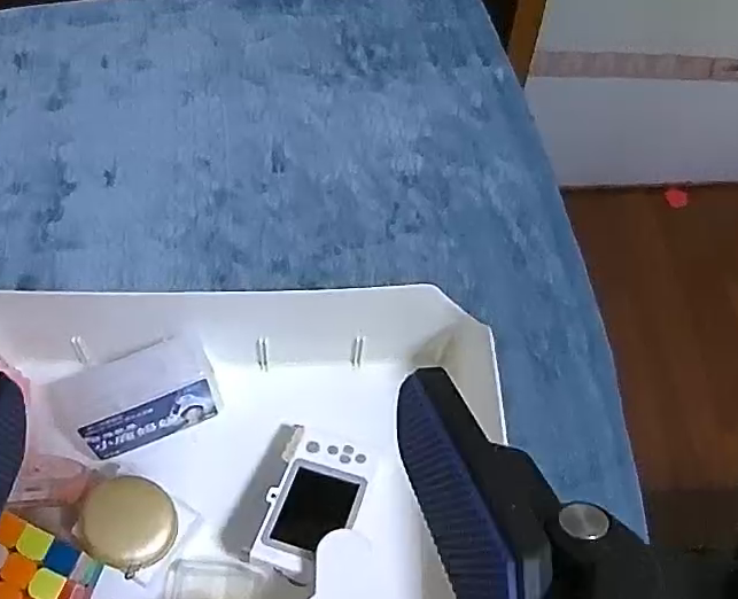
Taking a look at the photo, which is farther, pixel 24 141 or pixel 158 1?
pixel 158 1

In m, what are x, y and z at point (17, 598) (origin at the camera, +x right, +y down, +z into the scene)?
(-0.165, 0.157, 0.303)

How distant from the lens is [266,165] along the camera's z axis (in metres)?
0.518

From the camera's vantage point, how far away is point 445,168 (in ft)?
1.737

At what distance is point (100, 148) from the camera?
20.31 inches

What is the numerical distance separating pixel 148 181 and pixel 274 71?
151 mm

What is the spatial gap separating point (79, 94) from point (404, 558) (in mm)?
443

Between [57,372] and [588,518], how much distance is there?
397 millimetres

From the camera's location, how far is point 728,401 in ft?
3.823

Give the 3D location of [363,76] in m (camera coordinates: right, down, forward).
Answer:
(-0.001, -0.185, 0.574)

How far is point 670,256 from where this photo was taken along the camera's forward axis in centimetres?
131.3

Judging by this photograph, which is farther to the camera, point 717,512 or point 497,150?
point 717,512

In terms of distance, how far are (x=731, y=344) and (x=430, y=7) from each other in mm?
944

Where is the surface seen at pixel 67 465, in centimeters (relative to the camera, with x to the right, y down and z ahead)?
(-16.7, 10.0, 37.2)

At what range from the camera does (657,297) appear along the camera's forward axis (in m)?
1.264

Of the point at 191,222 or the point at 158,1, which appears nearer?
the point at 191,222

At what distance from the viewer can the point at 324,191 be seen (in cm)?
51.1

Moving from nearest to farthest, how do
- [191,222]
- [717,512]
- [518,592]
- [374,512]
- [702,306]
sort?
[518,592] < [374,512] < [191,222] < [717,512] < [702,306]

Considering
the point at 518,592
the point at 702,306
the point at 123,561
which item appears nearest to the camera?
the point at 518,592

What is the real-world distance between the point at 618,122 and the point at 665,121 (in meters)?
0.102

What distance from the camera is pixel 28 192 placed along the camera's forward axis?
491 mm

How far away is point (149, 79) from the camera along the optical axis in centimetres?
55.7

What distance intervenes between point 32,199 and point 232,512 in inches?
11.09
